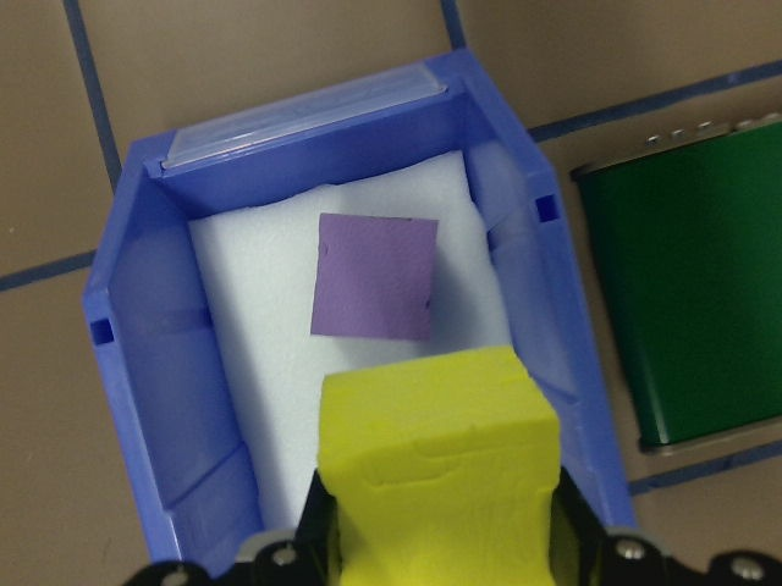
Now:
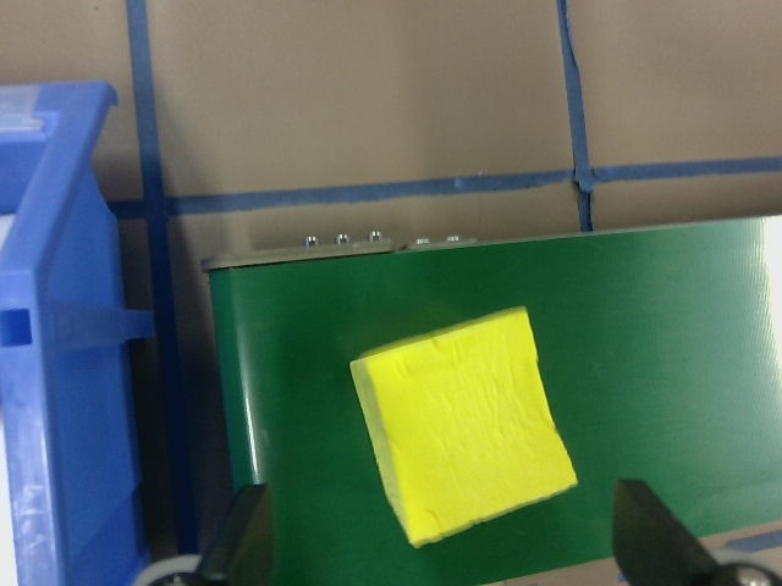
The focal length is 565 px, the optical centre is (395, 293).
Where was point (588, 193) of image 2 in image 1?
out of view
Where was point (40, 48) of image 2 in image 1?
[385, 40]
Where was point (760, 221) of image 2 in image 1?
out of view
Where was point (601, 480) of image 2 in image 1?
out of view
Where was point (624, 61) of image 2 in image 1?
out of view
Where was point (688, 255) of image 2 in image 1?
out of view
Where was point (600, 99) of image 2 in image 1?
out of view
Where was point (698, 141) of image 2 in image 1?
out of view
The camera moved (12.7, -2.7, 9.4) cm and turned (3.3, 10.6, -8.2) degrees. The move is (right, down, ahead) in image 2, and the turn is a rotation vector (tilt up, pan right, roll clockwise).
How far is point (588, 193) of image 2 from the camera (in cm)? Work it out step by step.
Same point in image 1: out of view, so can't triangulate
Depth by eye ≈ 33.5 cm
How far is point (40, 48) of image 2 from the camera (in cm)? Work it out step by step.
Same point in image 1: (385, 40)
Lens distortion: small
With the camera's turn undone = (385, 40) rotated by (-3.3, -10.6, 8.2) degrees = (315, 68)
Disparity in x = 315 − 40 = 275 px
Pixels from centre = 315 − 395 = -80 px
Depth = (focal length × move right − pixels from centre × move ahead) / disparity = (565 × 12.7 − (-80) × 9.4) / 275 = (7175.5 − (-752)) / 275 = 7927.5 / 275 = 28.8 cm
